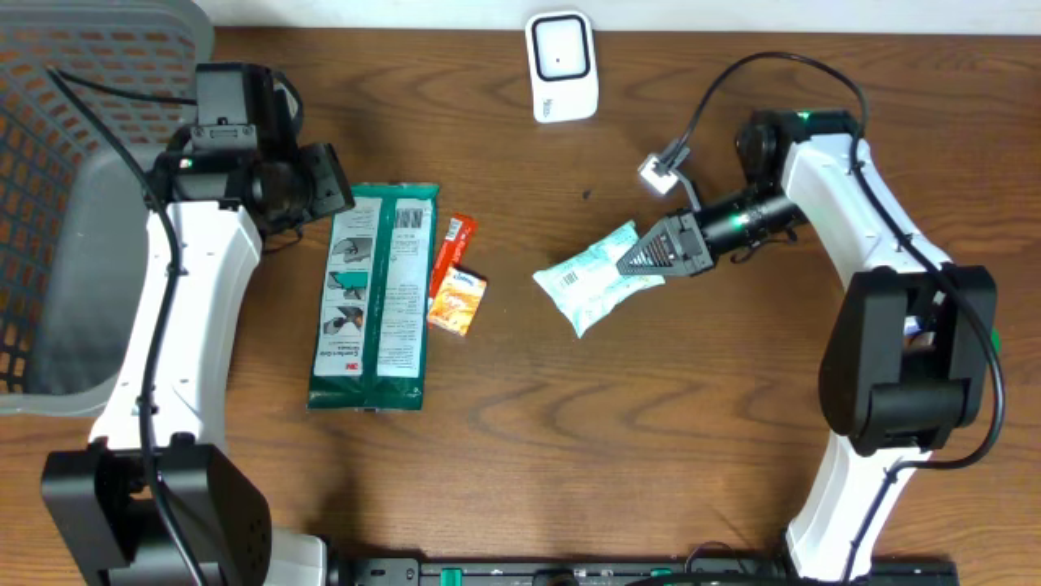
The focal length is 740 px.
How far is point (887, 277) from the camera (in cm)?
50.1
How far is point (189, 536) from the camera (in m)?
0.418
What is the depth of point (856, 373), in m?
0.510
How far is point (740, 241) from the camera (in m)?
0.742
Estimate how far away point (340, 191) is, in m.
0.700
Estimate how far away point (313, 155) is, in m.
0.698
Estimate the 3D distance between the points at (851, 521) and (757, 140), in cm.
33.7
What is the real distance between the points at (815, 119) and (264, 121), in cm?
47.2
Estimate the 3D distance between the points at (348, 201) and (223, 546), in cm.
36.9
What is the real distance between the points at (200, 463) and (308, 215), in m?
0.347
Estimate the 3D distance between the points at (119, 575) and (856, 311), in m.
0.493
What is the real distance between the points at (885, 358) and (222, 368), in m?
0.440
